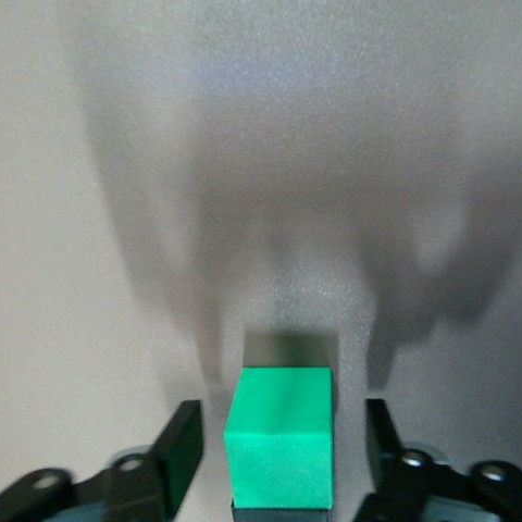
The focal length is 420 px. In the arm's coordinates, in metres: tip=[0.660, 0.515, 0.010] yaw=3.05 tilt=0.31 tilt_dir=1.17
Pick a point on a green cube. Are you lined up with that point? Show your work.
Green cube: pixel (278, 432)
Spot straight below the gripper: (283, 415)
Gap right in the image ≈ 0.003 m
Gap up in the image ≈ 0.020 m (measured parallel to the ground, though from here the point appears below the landing spot)
Image right, in the arm's axes = (cos(yaw), sin(yaw)) = (cos(3.05), sin(3.05)) = (-0.996, 0.091)
Image up, in the arm's axes = (-sin(yaw), cos(yaw)) = (-0.091, -0.996)
Move = gap right × image right + gap up × image up = 0.003 × (-0.996, 0.091) + 0.020 × (-0.091, -0.996) = (-0.005, -0.020) m
Goal = tip + move = (0.660, 0.515) + (-0.005, -0.020) = (0.655, 0.495) m
Distance to move = √((-0.005)² + (-0.020)²) = 0.021 m
Lined up (within 0.02 m)? 0.021 ≥ 0.02, so no
